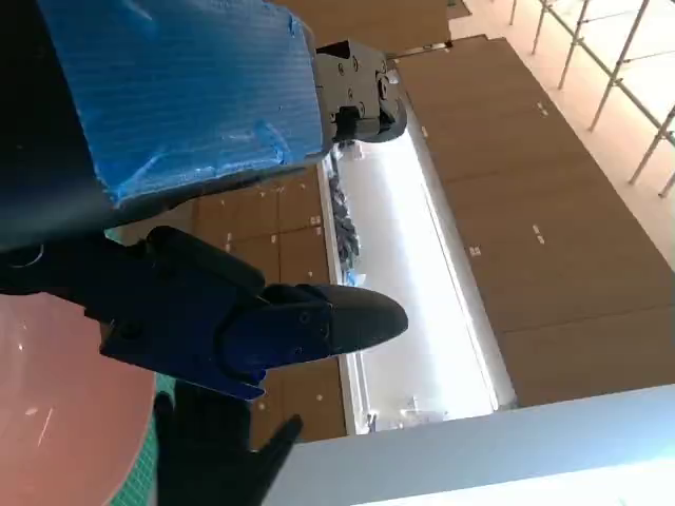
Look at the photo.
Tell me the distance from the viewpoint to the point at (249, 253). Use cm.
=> Its depth is about 238.2cm.
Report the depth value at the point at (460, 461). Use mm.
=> Roughly 953mm.
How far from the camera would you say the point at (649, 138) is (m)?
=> Depth: 2.738m.
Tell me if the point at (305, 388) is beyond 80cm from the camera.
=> yes
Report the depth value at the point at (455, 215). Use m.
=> Approximately 2.242m.
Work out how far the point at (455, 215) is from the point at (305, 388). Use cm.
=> They're about 119.4cm apart.
